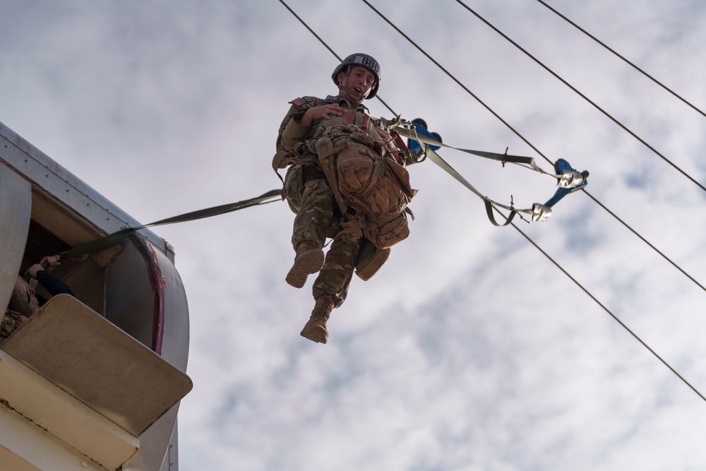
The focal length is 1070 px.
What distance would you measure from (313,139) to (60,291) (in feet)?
7.52

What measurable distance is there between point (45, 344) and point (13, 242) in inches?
32.9

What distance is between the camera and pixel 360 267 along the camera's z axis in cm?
812

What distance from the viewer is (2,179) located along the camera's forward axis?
24.8 feet

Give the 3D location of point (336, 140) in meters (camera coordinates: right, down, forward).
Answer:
(-0.12, -0.67, 7.58)

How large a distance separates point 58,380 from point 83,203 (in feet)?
6.92

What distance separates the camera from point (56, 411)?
6863 mm

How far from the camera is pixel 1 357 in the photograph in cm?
665

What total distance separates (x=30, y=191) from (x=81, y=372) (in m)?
1.60

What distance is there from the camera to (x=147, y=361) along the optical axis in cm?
689

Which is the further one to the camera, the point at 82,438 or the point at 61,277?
the point at 61,277

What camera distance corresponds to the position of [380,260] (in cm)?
809

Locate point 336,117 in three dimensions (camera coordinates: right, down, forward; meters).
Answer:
(-0.12, -0.88, 7.95)

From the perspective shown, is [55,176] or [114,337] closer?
[114,337]

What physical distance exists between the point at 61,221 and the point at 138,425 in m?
2.17

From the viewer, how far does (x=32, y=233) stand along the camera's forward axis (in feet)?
29.2

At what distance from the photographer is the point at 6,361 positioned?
263 inches

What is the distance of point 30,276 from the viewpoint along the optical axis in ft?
27.4

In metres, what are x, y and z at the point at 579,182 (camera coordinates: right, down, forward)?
(2.04, -0.48, 9.59)

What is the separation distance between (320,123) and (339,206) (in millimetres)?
653
